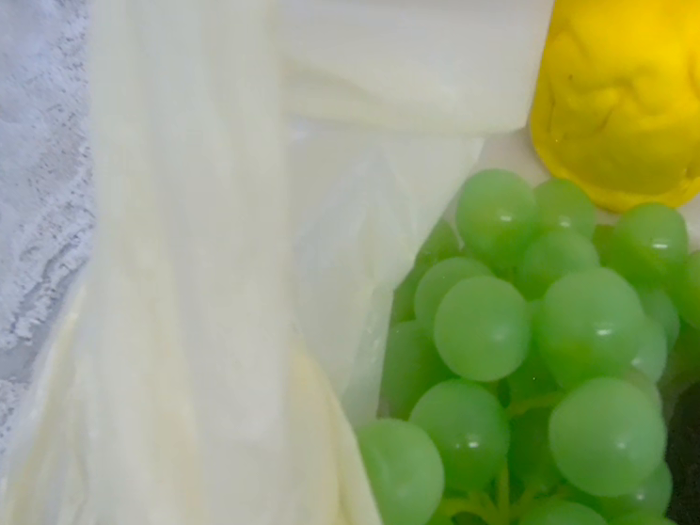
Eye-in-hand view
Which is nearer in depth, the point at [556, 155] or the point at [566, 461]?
The point at [566, 461].

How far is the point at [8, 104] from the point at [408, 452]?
17.9 centimetres.

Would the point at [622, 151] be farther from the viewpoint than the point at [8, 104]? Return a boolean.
False

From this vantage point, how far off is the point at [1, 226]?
20.0 centimetres.

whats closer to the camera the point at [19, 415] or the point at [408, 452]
The point at [408, 452].

